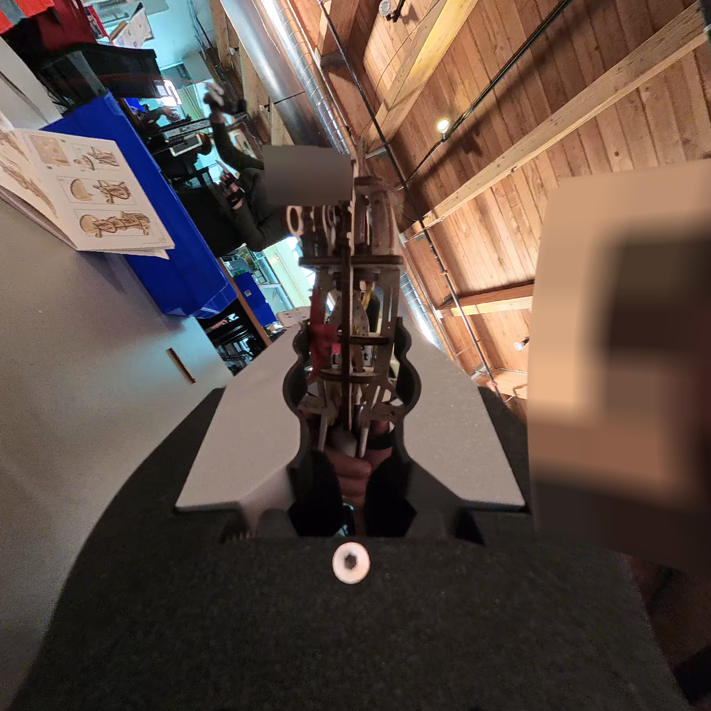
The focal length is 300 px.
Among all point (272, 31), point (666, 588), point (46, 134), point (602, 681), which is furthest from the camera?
point (272, 31)

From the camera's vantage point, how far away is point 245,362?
11.171ft

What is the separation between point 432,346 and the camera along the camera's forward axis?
11.5 centimetres

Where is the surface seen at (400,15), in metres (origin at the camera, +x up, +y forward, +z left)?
(3.400, 2.981, -0.450)

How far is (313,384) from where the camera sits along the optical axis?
0.153m

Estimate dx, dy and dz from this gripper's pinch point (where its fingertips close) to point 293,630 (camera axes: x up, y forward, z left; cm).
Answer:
(-5.4, -11.0, 0.9)

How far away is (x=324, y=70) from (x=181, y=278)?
5.051 meters

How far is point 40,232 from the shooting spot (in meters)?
0.246

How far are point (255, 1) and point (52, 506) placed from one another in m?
5.917

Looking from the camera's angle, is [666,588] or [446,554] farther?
[666,588]

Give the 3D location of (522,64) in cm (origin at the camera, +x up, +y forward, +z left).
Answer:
(226.3, 232.0, -129.8)

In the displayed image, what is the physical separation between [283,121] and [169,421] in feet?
16.809

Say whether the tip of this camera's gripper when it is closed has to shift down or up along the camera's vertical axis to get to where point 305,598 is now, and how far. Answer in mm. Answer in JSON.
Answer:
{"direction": "down", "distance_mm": 52}

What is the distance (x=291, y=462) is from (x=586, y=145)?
320.3 cm

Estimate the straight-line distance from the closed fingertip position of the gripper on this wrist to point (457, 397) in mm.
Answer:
74

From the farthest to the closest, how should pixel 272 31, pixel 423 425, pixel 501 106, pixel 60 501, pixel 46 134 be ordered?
pixel 272 31, pixel 501 106, pixel 46 134, pixel 60 501, pixel 423 425

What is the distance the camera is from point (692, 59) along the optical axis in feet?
5.371

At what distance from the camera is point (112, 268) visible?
1.159 feet

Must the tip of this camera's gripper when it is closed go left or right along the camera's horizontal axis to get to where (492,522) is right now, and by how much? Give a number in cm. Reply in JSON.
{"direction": "right", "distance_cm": 2.7}

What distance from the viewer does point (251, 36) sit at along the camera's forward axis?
3.845m

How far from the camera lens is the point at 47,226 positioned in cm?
25.8

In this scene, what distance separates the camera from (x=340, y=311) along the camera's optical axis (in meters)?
0.134

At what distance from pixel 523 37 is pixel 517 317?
99.66 inches

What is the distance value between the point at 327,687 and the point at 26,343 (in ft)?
0.744

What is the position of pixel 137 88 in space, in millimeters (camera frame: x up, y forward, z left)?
(1857, 2074, 1512)

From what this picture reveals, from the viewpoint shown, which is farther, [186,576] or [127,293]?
[127,293]

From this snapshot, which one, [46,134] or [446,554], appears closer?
[446,554]
